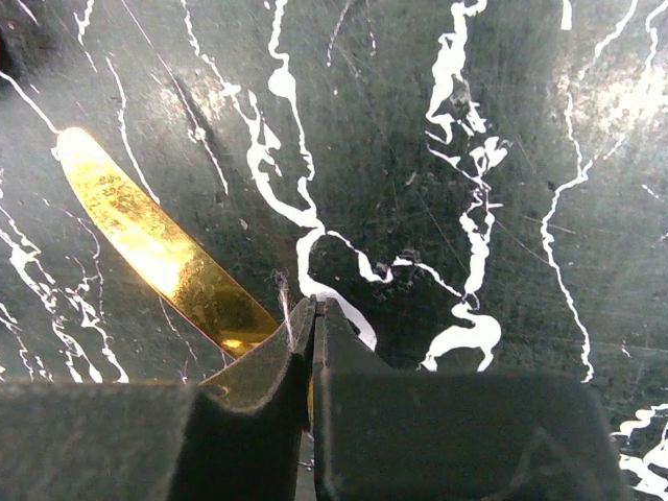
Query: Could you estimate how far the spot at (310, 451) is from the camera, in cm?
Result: 20.8 cm from the camera.
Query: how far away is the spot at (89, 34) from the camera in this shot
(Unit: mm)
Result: The spot at (89, 34) sits about 122 mm away.
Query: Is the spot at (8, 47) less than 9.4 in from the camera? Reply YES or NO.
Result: YES
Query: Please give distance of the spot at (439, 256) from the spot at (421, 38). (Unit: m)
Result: About 0.057 m, straight-line.
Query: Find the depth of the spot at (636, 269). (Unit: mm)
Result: I'd estimate 112 mm.
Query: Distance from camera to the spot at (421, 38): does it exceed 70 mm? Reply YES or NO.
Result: YES
